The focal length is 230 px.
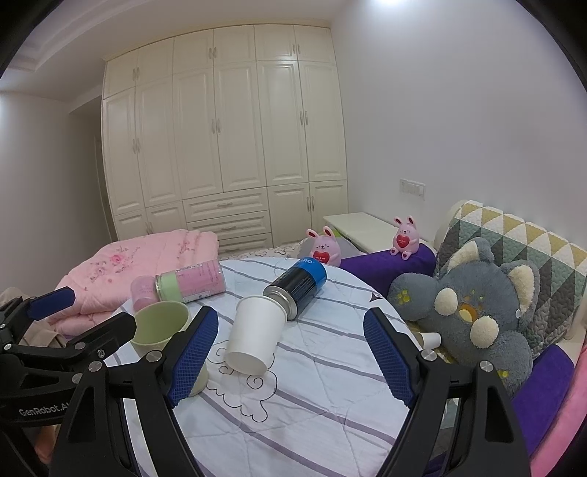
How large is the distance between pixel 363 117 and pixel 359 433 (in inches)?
77.55

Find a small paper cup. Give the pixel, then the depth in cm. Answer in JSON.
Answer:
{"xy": [431, 339], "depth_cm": 58.1}

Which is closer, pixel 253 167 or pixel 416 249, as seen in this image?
pixel 416 249

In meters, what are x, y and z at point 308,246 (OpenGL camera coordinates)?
(0.118, 0.040, -1.411)

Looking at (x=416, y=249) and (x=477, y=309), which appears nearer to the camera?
(x=477, y=309)

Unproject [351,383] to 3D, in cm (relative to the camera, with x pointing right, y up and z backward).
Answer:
(7.1, -15.1, -22.2)

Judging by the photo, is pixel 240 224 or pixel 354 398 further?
pixel 240 224

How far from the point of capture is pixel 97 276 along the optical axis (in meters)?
0.817

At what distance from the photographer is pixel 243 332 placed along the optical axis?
25.2cm

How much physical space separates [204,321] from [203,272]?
1.072ft

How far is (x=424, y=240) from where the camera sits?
1134mm

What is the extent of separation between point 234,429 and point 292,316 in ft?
0.612

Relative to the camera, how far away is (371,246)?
1.206 m

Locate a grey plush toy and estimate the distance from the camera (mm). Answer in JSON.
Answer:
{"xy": [473, 312], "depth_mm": 482}

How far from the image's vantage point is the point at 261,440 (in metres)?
0.165

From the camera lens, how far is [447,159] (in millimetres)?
884

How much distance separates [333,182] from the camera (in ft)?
6.890

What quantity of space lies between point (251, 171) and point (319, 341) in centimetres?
186.0

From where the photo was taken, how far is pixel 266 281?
18.31 inches
